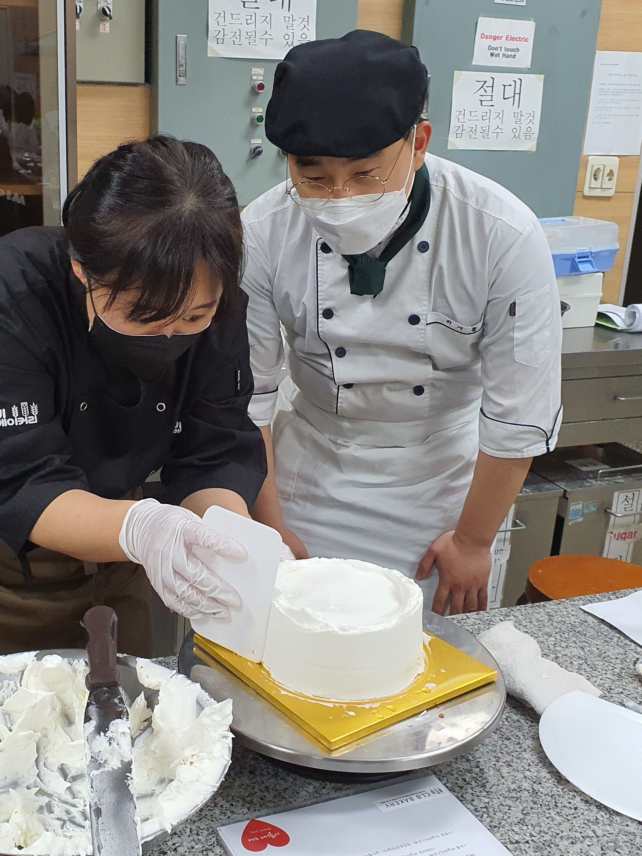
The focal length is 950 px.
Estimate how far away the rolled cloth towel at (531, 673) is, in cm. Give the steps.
Edge pixels: (500, 623), (597, 697)
Real span ≈ 12.7 cm
Apparent span = √((597 − 500)² + (697 − 623)²) = 122 px
Depth = focal length × real span / apparent span = 950 × 12.7 / 122 = 98.9 cm
